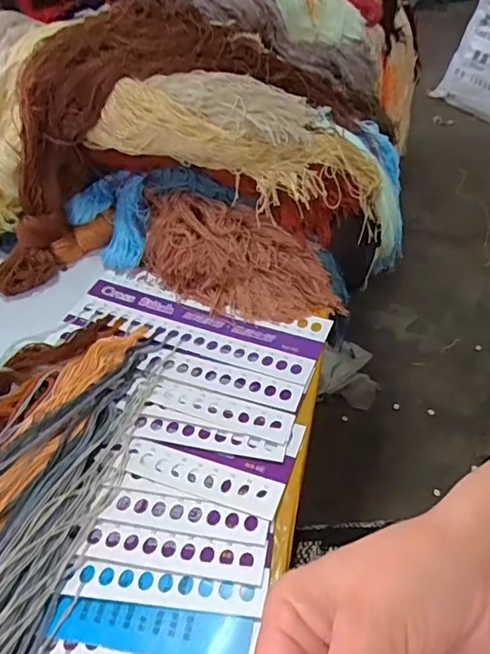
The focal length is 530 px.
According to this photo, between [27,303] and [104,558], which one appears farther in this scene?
[27,303]

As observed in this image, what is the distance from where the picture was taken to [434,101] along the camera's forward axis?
1.544m

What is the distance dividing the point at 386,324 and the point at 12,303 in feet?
2.893

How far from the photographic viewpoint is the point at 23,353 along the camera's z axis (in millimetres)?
464

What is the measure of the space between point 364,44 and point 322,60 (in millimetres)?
77

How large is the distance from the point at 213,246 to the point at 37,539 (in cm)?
27.9

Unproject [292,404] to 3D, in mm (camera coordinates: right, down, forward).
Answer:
(39, 63, 433)

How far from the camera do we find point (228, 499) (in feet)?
1.249

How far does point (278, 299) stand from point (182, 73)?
22.5 cm

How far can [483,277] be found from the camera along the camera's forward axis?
4.254 feet

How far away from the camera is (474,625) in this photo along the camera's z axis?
185 mm

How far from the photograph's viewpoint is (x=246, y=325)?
493 mm

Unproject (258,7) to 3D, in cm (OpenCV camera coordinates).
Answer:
(1.5, -35.0, 58.2)

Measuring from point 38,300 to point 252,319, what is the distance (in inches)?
8.38

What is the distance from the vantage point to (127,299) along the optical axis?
52.3 cm

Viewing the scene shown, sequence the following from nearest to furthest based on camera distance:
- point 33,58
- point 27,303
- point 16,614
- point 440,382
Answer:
point 16,614
point 33,58
point 27,303
point 440,382

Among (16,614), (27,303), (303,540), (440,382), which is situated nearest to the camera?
(16,614)

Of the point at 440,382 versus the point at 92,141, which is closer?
the point at 92,141

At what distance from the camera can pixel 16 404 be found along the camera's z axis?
42.7cm

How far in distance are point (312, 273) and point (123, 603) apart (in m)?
0.312

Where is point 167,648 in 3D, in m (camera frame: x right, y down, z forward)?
(-0.047, 0.194, 0.321)

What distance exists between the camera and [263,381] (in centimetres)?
44.7

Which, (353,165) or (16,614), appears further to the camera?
(353,165)
